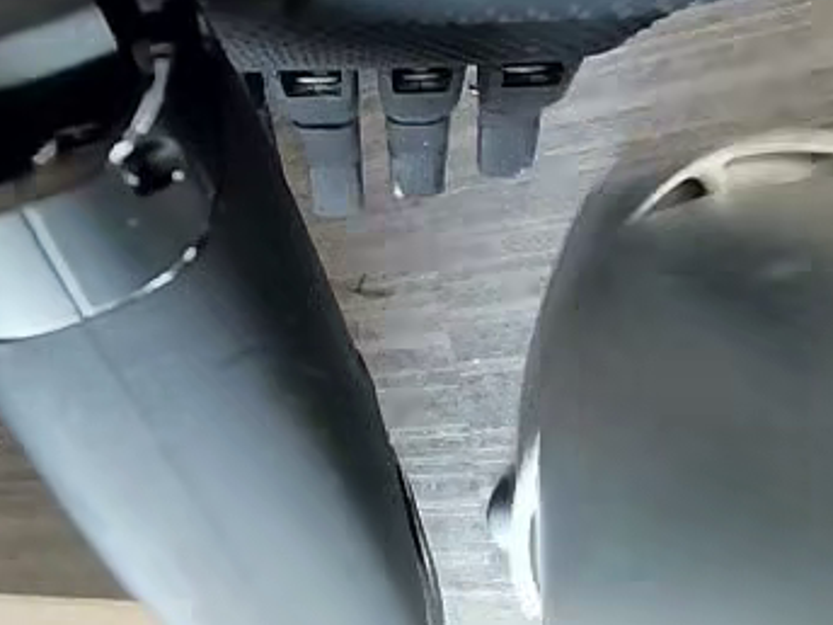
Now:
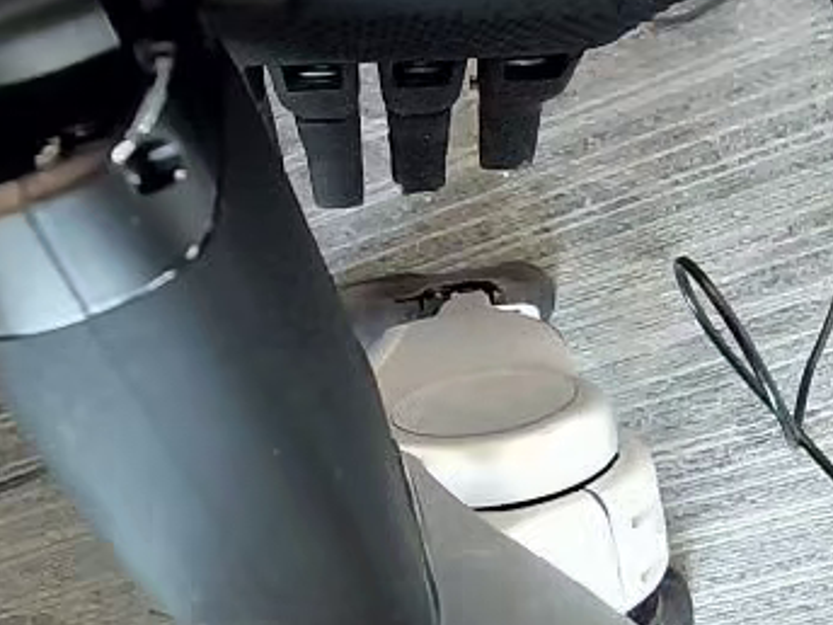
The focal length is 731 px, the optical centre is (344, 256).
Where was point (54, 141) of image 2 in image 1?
on the gripper
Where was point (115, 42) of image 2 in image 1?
on the gripper
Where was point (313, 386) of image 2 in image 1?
on the gripper
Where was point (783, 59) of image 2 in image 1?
out of view
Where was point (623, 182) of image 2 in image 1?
out of view
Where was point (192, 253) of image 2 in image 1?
on the gripper
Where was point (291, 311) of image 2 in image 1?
on the gripper
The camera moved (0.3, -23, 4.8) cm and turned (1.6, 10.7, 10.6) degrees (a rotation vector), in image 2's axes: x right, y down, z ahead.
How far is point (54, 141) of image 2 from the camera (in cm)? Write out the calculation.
In image 1: it moves with the camera, so can't triangulate
Depth ≈ 6.2 cm
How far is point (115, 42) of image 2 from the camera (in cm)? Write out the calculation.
In image 1: it moves with the camera, so can't triangulate
Depth ≈ 6.1 cm
